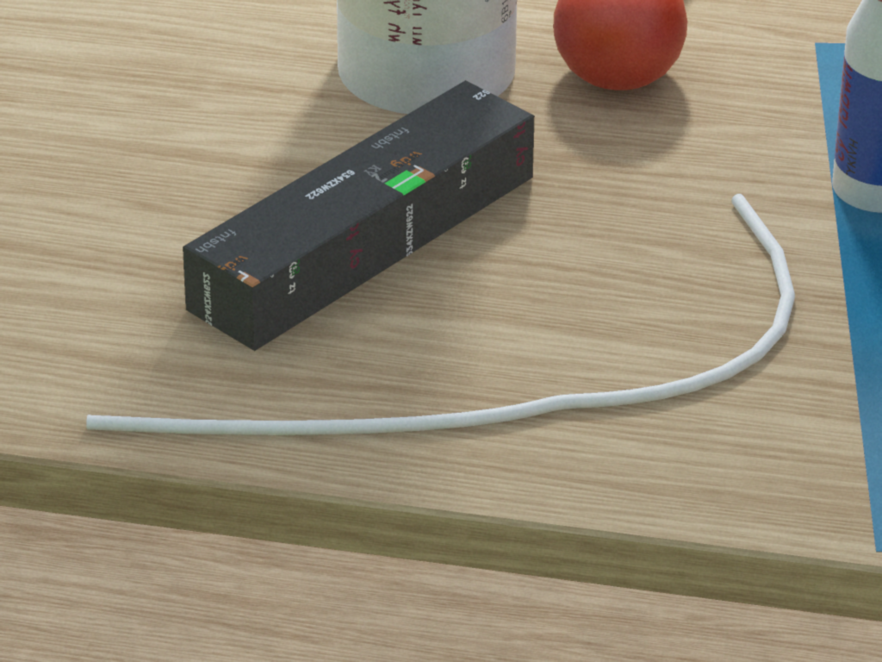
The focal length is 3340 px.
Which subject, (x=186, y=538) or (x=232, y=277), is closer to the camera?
(x=232, y=277)

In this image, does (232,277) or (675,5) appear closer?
(232,277)

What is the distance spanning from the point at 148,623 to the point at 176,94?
105.4 centimetres

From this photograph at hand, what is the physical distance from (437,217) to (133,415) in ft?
0.60

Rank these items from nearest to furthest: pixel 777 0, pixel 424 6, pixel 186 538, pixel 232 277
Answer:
pixel 232 277, pixel 424 6, pixel 777 0, pixel 186 538

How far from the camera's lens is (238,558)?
105.68 inches

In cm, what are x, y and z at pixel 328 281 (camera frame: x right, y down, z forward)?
(-5.0, -2.2, 148.6)

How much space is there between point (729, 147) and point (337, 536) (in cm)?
31.9

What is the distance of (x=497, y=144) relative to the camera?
5.052 feet

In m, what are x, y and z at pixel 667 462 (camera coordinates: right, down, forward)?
(0.096, 0.055, 1.409)

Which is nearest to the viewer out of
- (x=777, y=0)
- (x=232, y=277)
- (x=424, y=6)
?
(x=232, y=277)

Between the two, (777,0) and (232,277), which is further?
(777,0)

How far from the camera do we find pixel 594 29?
159.8cm

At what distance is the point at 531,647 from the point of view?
102.46 inches

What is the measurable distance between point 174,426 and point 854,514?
28.8cm

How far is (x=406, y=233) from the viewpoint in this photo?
1.52m

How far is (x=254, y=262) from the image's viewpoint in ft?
4.79

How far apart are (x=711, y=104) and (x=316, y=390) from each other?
292 mm

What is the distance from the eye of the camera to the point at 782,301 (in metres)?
1.49

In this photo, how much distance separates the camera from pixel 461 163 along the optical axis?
152.4 cm

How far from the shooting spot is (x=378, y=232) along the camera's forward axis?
1.50 m

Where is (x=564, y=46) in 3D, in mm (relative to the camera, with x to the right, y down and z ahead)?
(60, -137, 1615)

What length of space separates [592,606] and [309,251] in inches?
47.83
